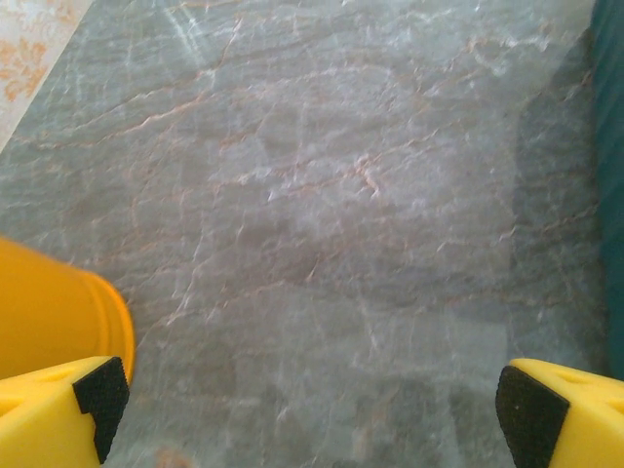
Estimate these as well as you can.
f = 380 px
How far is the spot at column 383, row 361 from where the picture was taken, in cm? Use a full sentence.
The range from the camera to the spot at column 383, row 361 is 14.1 cm.
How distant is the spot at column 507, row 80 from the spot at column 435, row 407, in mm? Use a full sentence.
In the real scene, the spot at column 435, row 407 and the spot at column 507, row 80 are separated by 150 mm, point to point.
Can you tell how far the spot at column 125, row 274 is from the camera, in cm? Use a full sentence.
The spot at column 125, row 274 is at a depth of 17.9 cm.
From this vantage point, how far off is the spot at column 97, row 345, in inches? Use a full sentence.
The spot at column 97, row 345 sits 5.6 in from the camera.
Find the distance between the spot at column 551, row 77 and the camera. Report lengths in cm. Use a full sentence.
The range from the camera to the spot at column 551, row 77 is 17.6 cm.
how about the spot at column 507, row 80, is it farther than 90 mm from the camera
yes
